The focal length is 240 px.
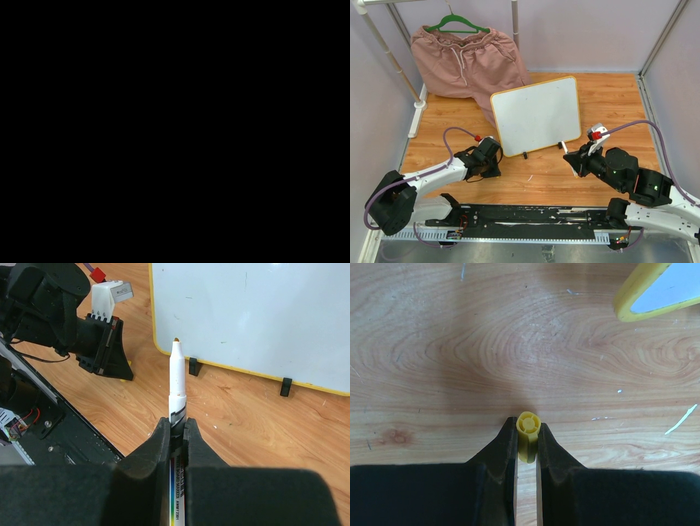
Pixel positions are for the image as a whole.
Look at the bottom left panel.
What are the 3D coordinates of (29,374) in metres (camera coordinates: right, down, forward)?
(-0.337, -0.045, 0.566)

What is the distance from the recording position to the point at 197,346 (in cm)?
40.1

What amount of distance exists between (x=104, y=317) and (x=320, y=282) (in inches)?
12.06

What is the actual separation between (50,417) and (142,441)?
213 mm

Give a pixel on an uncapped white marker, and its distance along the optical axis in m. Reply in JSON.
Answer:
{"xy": [177, 378], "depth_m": 0.124}

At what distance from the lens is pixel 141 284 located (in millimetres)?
569

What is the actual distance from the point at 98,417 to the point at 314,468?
38.5cm

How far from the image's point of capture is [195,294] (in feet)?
1.167

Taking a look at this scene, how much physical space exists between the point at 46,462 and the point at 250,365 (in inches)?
16.37

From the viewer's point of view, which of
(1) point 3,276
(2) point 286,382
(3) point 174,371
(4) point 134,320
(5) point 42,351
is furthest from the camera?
(5) point 42,351

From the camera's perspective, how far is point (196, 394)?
0.424 metres

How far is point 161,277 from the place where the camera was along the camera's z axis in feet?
1.206

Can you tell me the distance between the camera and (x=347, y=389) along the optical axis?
0.319 meters

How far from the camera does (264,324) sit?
32.9 cm

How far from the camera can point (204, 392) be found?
0.421 m

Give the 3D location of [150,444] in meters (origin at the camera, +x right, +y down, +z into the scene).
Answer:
(-0.010, 0.021, 0.102)

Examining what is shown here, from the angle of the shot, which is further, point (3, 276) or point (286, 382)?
point (286, 382)
